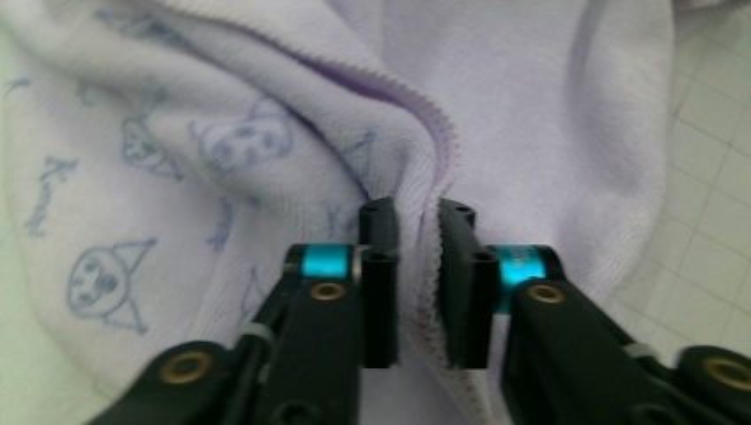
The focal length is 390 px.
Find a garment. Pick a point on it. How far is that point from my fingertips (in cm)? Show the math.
Where the fingertips would meet: pixel (408, 237), depth ≈ 11.4 cm
Garment: pixel (266, 140), depth ≈ 11.6 cm
Ahead = object depth - fingertip depth = 11.6 - 11.4 = 0.2 cm
Right of the fingertips ≈ -4.2 cm
Down from the fingertips ≈ -2.9 cm
Straight-line distance = √(ahead² + right² + down²) = √(0.2² + (-4.2)² + (-2.9)²) = 5.1 cm
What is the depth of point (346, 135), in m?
0.118
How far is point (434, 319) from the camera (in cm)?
9.4
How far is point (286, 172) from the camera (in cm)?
11.4
